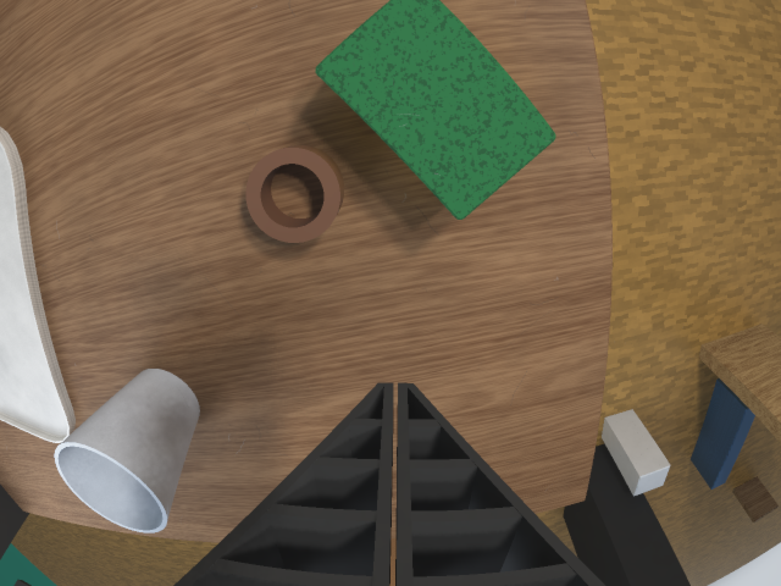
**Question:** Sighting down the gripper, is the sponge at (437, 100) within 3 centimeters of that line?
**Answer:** no

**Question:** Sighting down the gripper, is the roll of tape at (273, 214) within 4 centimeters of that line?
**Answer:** no

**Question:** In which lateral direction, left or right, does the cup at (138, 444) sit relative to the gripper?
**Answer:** left

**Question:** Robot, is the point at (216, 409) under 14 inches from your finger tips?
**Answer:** yes

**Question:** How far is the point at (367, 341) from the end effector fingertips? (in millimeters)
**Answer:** 144 millimeters

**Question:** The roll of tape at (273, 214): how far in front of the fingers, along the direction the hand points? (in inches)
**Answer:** 4.6 inches

